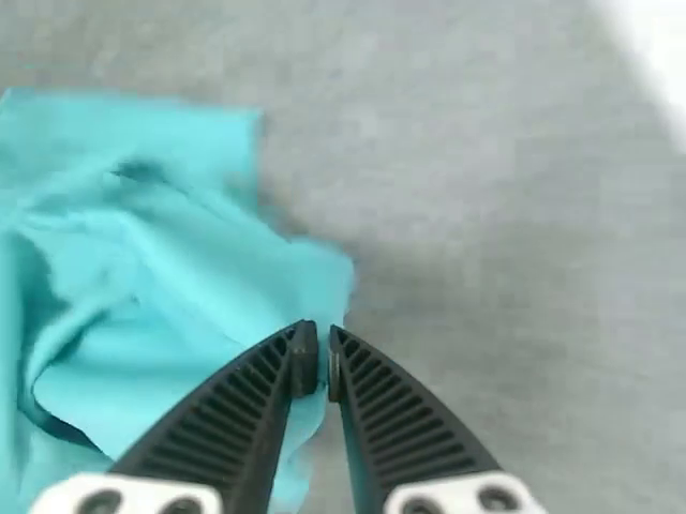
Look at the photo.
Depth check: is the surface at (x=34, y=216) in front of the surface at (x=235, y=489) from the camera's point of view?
No.
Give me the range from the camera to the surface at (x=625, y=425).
Approximately 29.7 cm.
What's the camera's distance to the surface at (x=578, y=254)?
Approximately 28.0 cm.
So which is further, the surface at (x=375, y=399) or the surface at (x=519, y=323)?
The surface at (x=519, y=323).
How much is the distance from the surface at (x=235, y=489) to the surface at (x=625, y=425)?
Approximately 29.4 cm.
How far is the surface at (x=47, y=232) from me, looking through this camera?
Approximately 19.0 cm.
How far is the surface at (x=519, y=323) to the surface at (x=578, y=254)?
Approximately 5.3 cm.
